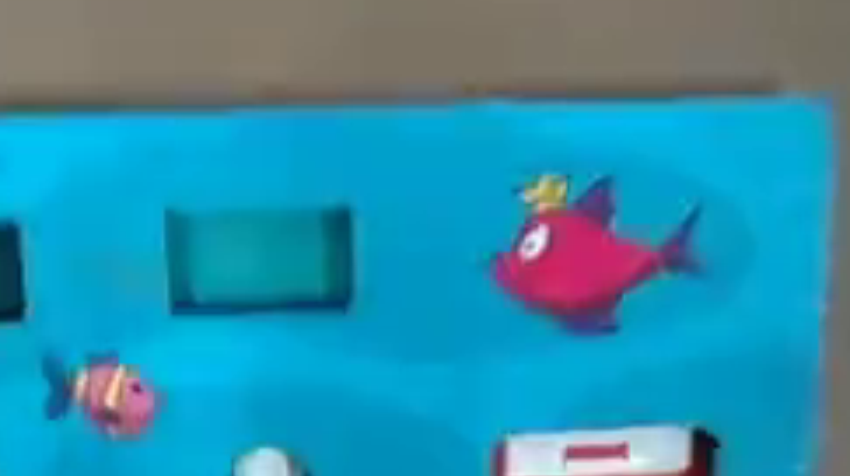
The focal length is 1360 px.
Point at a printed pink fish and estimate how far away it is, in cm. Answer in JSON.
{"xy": [564, 264], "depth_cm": 19.1}
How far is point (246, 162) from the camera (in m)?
0.184
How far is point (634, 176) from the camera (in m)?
0.188
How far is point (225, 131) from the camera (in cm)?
18.2
